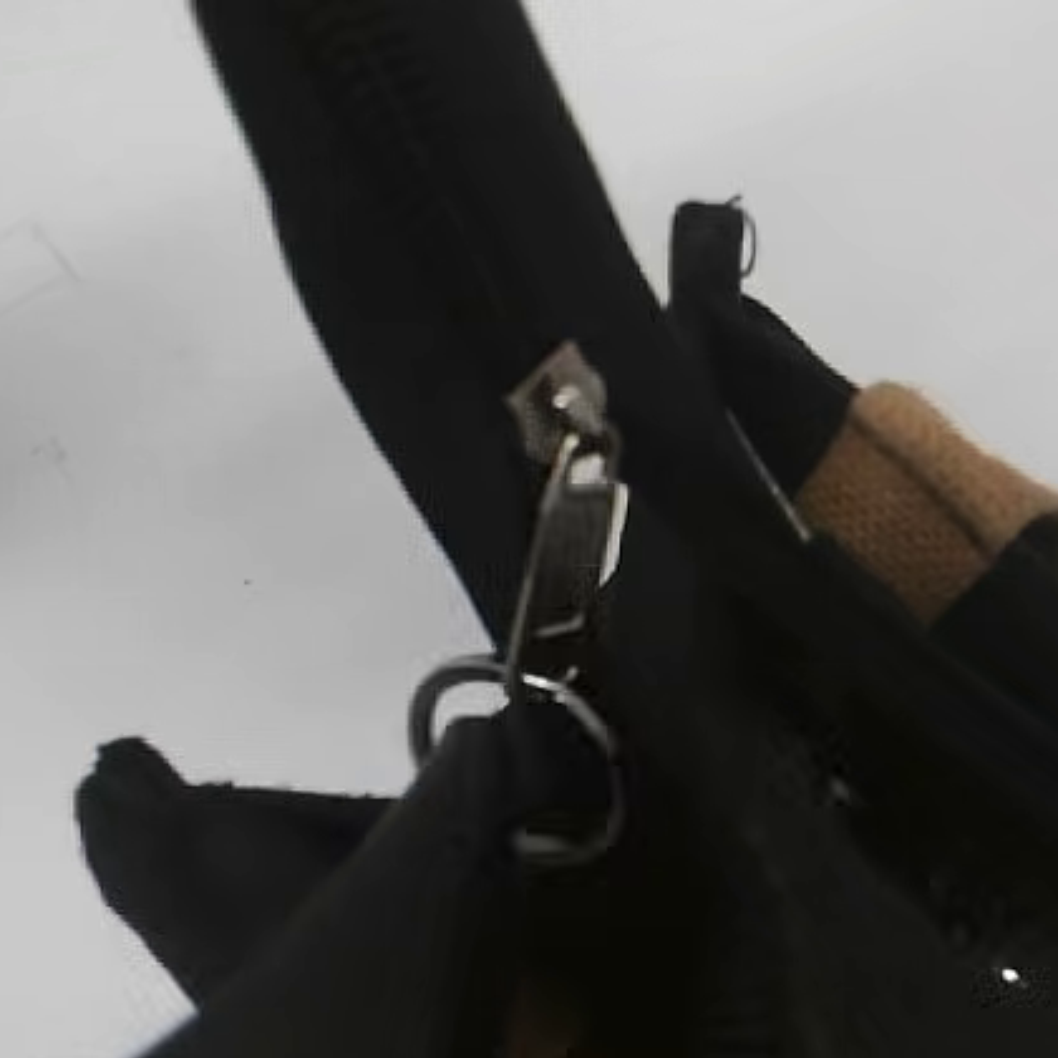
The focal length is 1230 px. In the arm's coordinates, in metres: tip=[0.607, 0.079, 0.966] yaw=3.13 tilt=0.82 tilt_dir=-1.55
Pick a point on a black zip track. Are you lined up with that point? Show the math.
Black zip track: pixel (409, 230)
Where the gripper would land if lowered straight down: (600, 817)
Error right in the image ≈ -0.013 m
Error up in the image ≈ 0.034 m
Image right, in the arm's axes = (cos(yaw), sin(yaw)) = (cos(3.13), sin(3.13)) = (-1.000, 0.012)
Image up, in the arm's axes = (-sin(yaw), cos(yaw)) = (-0.012, -1.000)
Move = error right × image right + error up × image up = -0.013 × (-1.000, 0.012) + 0.034 × (-0.012, -1.000) = (0.013, -0.034) m
Goal = tip + move = (0.607, 0.079) + (0.013, -0.034) = (0.620, 0.045) m
Length of the move = √(0.013² + (-0.034)²) = 0.036 m
Lined up (within 0.02 m)? 0.036 ≥ 0.02, so no
